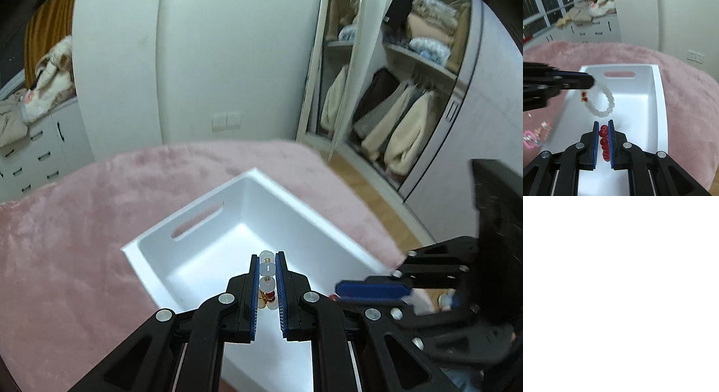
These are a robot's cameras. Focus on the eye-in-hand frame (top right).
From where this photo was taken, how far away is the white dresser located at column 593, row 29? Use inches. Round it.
About 55 in from the camera.
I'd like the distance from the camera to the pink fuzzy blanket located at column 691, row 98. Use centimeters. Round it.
Looks like 26 cm.
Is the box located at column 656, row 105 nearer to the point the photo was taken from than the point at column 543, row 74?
No
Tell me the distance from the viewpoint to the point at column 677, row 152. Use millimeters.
Close to 185 mm.
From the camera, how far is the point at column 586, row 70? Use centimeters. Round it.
Estimated at 25 cm.
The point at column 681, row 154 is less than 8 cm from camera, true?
No
